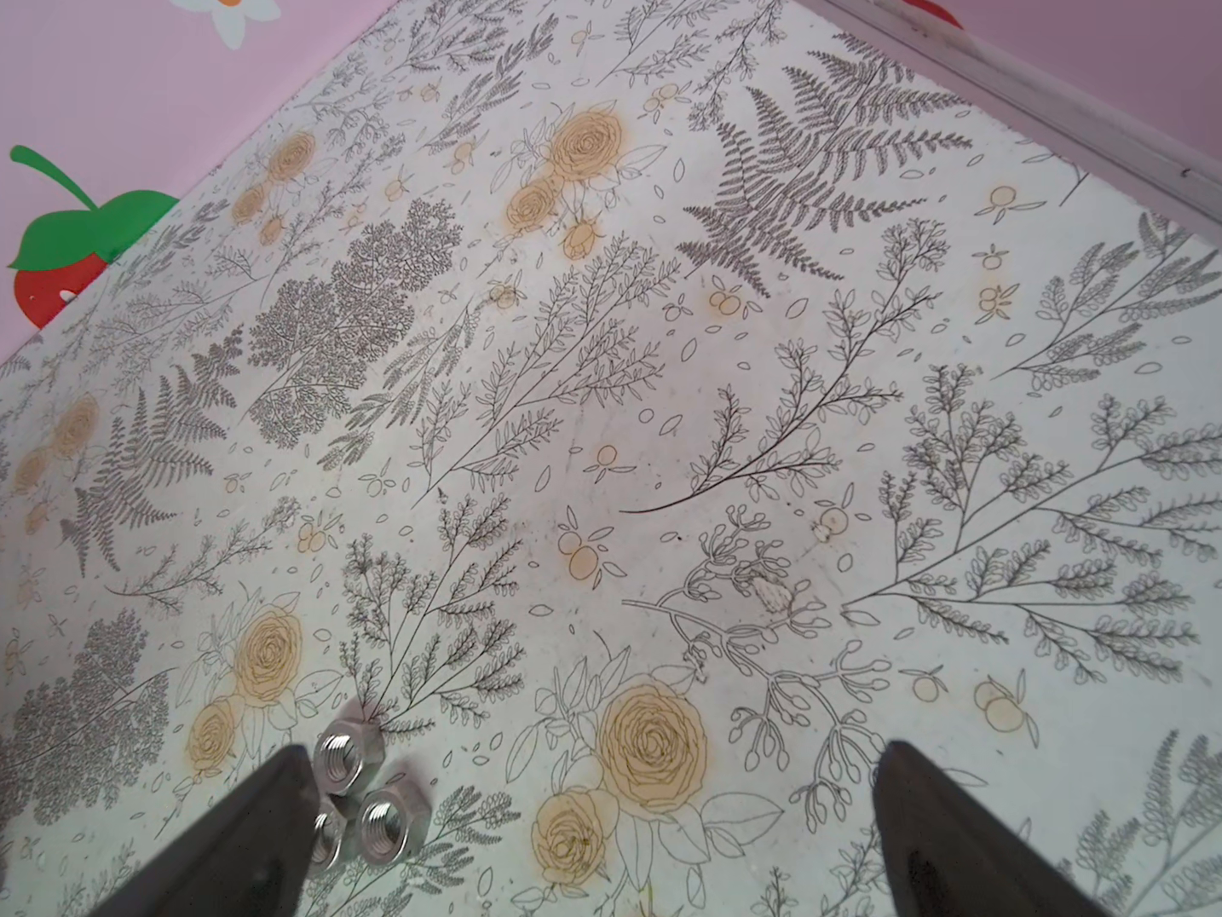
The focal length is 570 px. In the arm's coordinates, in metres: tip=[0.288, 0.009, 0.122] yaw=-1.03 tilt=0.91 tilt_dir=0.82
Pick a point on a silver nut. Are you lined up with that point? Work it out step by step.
Silver nut: pixel (392, 825)
Where the gripper would land if lowered vertically: (711, 749)
Error right in the image ≈ -0.124 m
Error up in the image ≈ -0.028 m
Image right, in the arm's axes = (cos(yaw), sin(yaw)) = (cos(-1.03), sin(-1.03)) = (0.515, -0.857)
Image up, in the arm's axes = (-sin(yaw), cos(yaw)) = (0.857, 0.515)
Move = error right × image right + error up × image up = -0.124 × (0.515, -0.857) + (-0.028) × (0.857, 0.515) = (-0.088, 0.092) m
New position = tip + move = (0.288, 0.009) + (-0.088, 0.092) = (0.200, 0.101) m
Length of the move = √((-0.088)² + 0.092²) = 0.127 m
Lined up (within 0.02 m)? 0.127 ≥ 0.02, so no
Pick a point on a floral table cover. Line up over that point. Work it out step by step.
Floral table cover: pixel (647, 420)
Where the gripper would land if lowered vertically: (711, 749)
Error right in the image ≈ -0.018 m
Error up in the image ≈ 0.116 m
Image right, in the arm's axes = (cos(yaw), sin(yaw)) = (cos(-1.03), sin(-1.03)) = (0.515, -0.857)
Image up, in the arm's axes = (-sin(yaw), cos(yaw)) = (0.857, 0.515)
Move = error right × image right + error up × image up = -0.018 × (0.515, -0.857) + 0.116 × (0.857, 0.515) = (0.090, 0.075) m
New position = tip + move = (0.288, 0.009) + (0.090, 0.075) = (0.378, 0.084) m
Length of the move = √(0.090² + 0.075²) = 0.117 m
Lined up already (within 0.02 m)? 0.117 ≥ 0.02, so no
